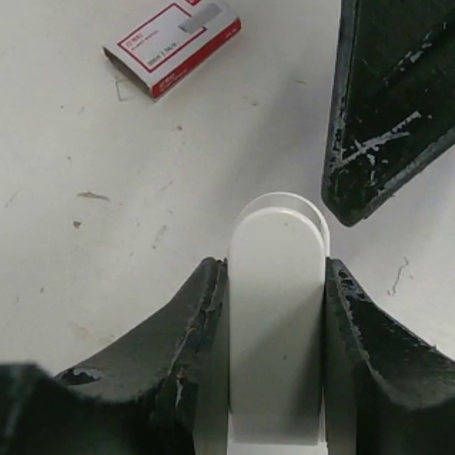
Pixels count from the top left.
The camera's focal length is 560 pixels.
* **the red-and-white box max extent:** 6.9 cm
* **grip width for the red-and-white box:** 3.9 cm
